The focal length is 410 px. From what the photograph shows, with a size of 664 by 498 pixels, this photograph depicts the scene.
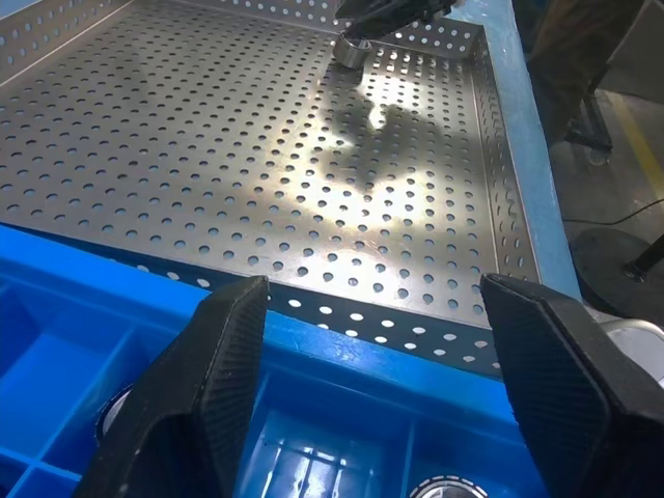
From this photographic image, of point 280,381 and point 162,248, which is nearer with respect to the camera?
point 280,381

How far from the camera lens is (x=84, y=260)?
6.02 inches

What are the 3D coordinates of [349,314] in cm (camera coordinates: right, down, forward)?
(0.8, 2.9, 20.1)

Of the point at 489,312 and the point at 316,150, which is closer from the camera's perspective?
the point at 489,312

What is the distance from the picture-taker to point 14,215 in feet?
0.793

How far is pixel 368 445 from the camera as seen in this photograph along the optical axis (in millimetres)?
166

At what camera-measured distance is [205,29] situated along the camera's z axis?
429mm

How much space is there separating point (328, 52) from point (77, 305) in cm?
36.9

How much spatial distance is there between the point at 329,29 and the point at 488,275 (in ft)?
1.461

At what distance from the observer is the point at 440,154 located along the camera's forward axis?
32.9 cm

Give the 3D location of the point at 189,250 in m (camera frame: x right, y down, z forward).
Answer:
(-0.084, -0.003, 0.239)

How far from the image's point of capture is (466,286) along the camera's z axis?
0.796 ft

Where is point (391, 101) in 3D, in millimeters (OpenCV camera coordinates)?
(55, -144, 377)

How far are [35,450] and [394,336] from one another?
0.155 m

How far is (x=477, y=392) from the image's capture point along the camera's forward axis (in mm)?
138

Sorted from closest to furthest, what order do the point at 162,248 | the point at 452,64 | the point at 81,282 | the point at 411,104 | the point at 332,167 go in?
the point at 81,282 < the point at 162,248 < the point at 332,167 < the point at 411,104 < the point at 452,64

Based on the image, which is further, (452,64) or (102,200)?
(452,64)

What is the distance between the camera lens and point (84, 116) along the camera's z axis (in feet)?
1.022

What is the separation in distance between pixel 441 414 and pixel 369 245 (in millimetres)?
129

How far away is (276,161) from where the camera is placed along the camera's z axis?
30.2 cm

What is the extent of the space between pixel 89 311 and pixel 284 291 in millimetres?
81

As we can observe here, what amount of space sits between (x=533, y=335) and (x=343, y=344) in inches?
3.03

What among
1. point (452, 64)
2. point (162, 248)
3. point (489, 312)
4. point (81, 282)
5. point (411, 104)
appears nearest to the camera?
point (489, 312)
